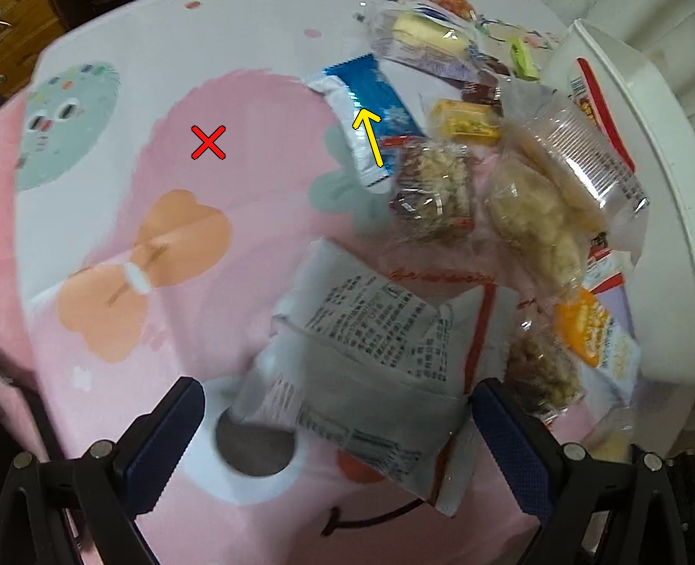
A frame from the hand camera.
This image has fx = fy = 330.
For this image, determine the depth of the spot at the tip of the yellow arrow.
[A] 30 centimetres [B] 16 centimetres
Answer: B
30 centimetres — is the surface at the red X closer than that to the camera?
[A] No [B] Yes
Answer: B
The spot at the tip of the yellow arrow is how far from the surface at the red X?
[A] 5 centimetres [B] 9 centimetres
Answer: B
